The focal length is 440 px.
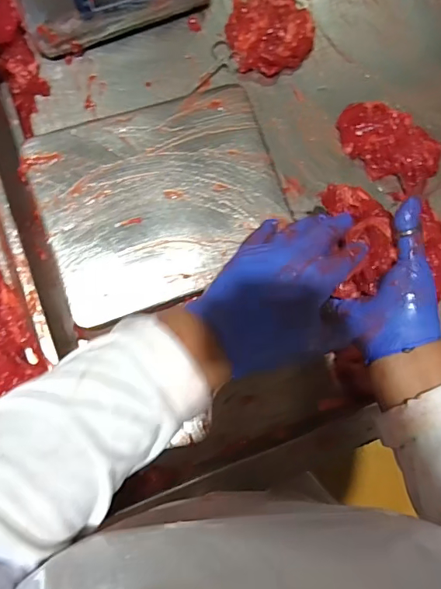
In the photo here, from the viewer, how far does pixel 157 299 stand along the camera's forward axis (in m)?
0.403

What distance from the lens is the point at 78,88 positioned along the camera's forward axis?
0.560 metres

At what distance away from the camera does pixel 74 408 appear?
24.5 centimetres

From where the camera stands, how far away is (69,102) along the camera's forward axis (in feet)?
1.825

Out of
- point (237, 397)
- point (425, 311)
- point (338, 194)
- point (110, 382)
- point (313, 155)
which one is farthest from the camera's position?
point (313, 155)

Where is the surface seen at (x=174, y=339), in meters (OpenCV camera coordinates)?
(-0.029, 0.028, 0.276)

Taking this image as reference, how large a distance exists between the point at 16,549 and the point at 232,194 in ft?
1.056

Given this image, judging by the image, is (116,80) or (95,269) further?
(116,80)

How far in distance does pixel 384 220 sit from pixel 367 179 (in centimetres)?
17.8

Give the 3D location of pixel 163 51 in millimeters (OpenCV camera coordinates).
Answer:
(-75, -319, 581)

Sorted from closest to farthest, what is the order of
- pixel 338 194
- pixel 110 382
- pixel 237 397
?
pixel 110 382, pixel 338 194, pixel 237 397

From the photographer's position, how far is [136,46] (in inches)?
22.68

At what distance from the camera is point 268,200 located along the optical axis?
427 millimetres

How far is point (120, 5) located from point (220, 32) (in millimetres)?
133

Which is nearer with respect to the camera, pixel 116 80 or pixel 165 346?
pixel 165 346

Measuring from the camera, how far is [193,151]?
16.59 inches

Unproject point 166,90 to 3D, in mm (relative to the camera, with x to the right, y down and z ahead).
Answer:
(-70, -263, 570)

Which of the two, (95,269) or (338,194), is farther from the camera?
(338,194)

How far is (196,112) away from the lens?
429 mm

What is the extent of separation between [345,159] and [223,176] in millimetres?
225

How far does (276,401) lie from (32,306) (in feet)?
0.948

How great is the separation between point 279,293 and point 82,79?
427 mm

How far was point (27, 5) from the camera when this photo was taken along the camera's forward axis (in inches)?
19.38
